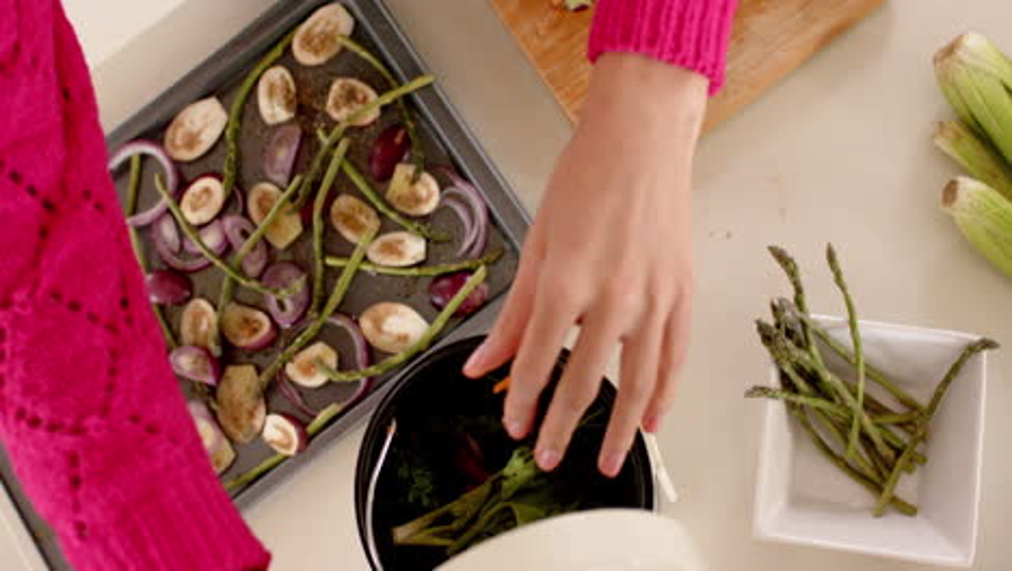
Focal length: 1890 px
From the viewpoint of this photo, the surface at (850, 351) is 0.996m away.
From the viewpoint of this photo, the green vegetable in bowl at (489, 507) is 0.964m away.
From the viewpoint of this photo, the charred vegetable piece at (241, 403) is 1.047m away.
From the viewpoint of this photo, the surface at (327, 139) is 1.051m away.
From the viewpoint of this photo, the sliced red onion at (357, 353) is 1.043m away.
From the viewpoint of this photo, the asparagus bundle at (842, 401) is 0.993m away.
